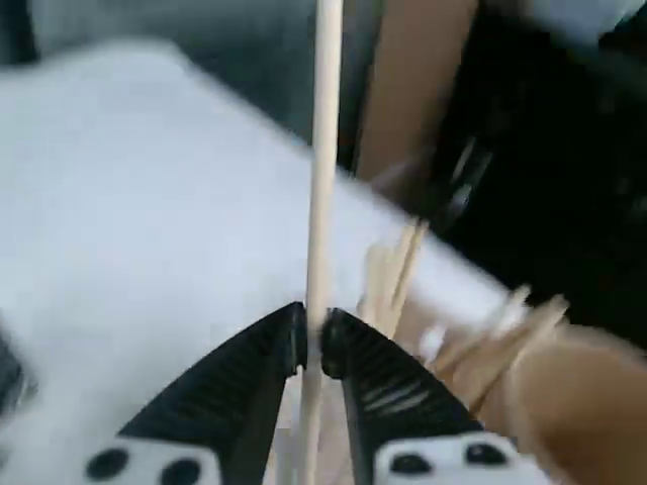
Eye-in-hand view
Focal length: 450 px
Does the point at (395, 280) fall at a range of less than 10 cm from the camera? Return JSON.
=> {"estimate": false}
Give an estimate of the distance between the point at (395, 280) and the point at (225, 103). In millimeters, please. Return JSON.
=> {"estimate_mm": 481}
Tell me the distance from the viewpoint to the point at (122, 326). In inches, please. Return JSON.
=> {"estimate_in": 14.2}
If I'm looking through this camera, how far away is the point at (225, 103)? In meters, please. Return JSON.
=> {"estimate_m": 0.612}
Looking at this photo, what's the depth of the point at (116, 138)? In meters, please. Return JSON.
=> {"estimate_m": 0.515}
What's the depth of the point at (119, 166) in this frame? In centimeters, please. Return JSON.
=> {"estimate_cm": 48.6}
